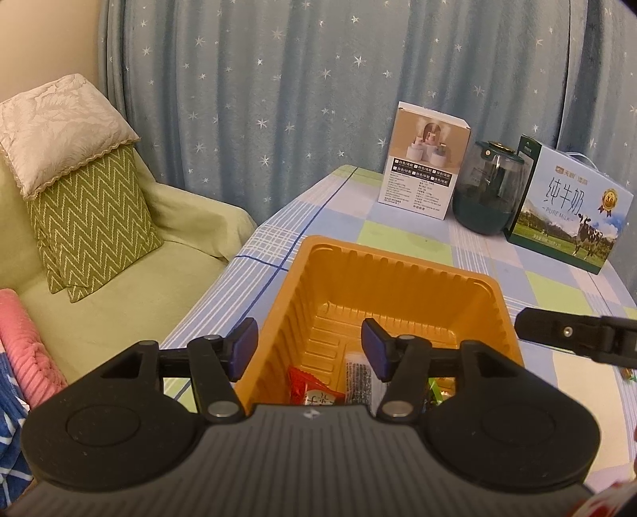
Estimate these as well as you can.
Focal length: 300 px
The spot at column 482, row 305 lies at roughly 0.265 m from the camera.
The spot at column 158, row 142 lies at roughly 0.950 m from the camera.
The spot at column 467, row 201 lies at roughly 0.478 m from the camera.
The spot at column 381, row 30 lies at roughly 0.539 m from the camera.
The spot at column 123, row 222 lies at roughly 0.750 m from the camera.
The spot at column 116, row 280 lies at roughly 0.731 m from the camera.
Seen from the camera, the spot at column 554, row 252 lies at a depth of 0.443 m.
